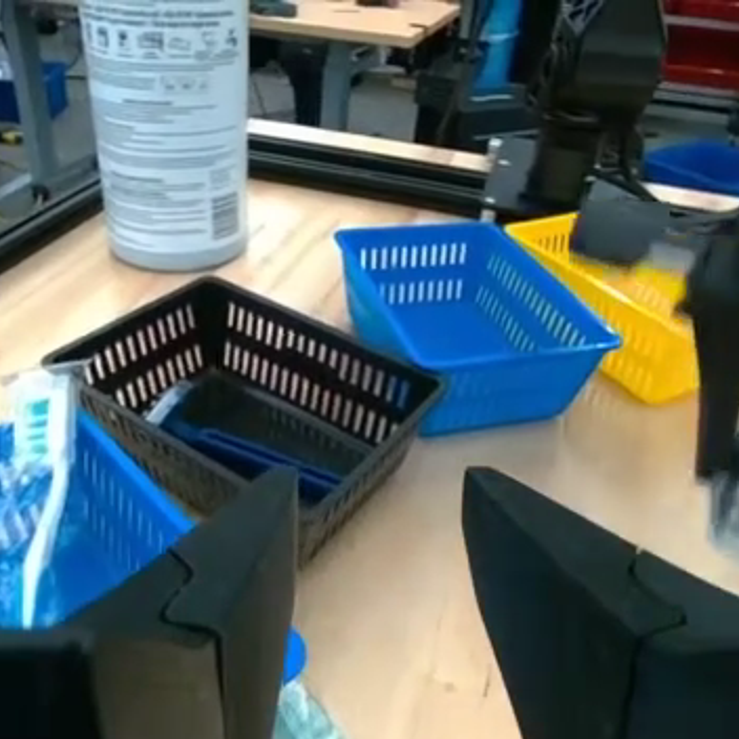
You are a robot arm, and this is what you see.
Input: Left or right: which way must the jaws travel to line up with the blue tray seen at x=458, y=305?
Output: right
Input: How far in front of the tool tip does the blue tray seen at x=458, y=305 sit along the approach axis, ignoring sideways offset? In centimeters, please.
Output: 36.3 cm
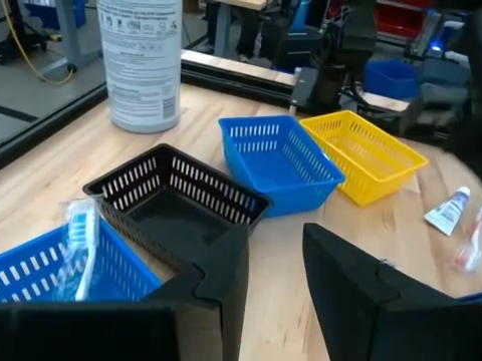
Input: Left or right: which way must the jaws travel to line up with the black tray seen at x=172, y=204?
Output: left
Input: How far in front of the tool tip does the small white toothpaste tube seen at x=442, y=217 sit along the approach axis, ignoring sideways offset? In centimeters, please.
Output: 29.1 cm
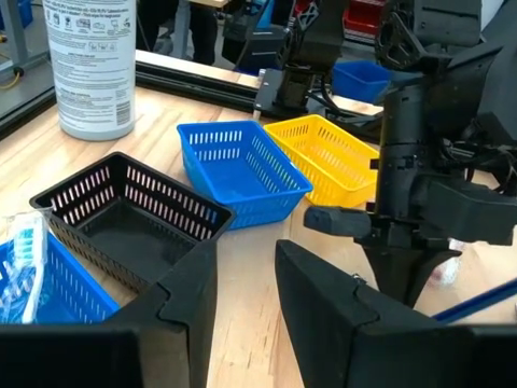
Input: Left or right: which way must the jaws travel to line up with the black tray seen at x=130, y=217?
Output: left
Input: How far in front of the tool tip does the black tray seen at x=130, y=217 sit along the approach axis, ignoring sideways offset? In centimeters, please.
Output: 25.4 cm
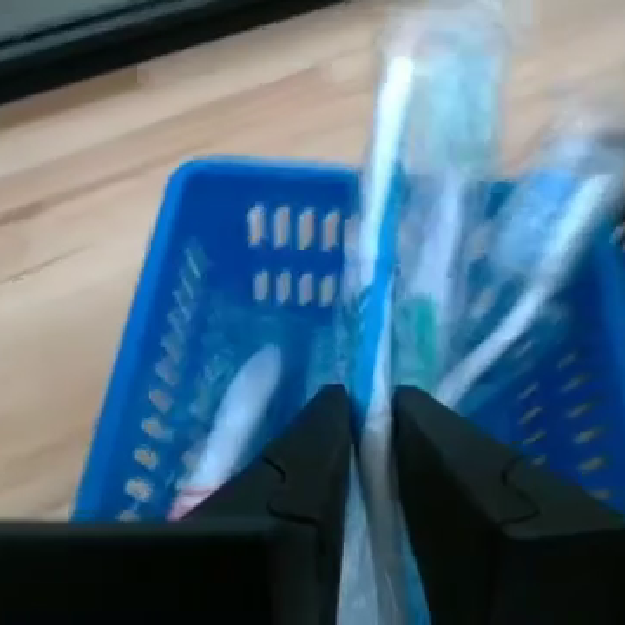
Input: Left or right: which way must the jaws travel to line up with the toothbrush seen at x=250, y=391?
Output: left
Input: How far in front of the tool tip does the toothbrush seen at x=250, y=391 sit along the approach axis, ignoring sideways offset? In centimeters, please.
Output: 4.6 cm
